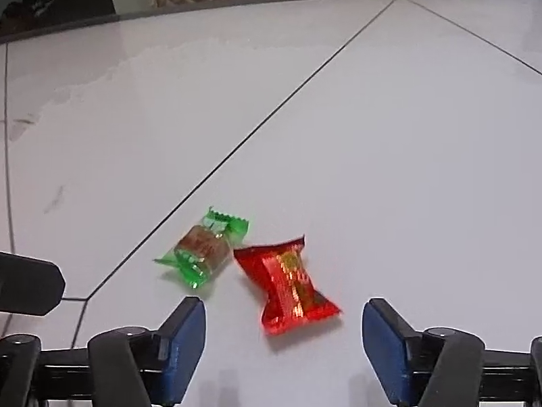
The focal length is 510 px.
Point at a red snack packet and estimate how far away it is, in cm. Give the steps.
Pixel: (274, 268)
Edges: (271, 245), (304, 324)
Span in the image = √((304 - 271)² + (324 - 245)²) = 86 px
Real span ≈ 3.8 cm
Distance = focal length · real span / span in the image = 510 · 3.8 / 86 = 22.5 cm
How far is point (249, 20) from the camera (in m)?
0.449
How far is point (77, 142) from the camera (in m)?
0.342
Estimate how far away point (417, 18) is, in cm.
42.0
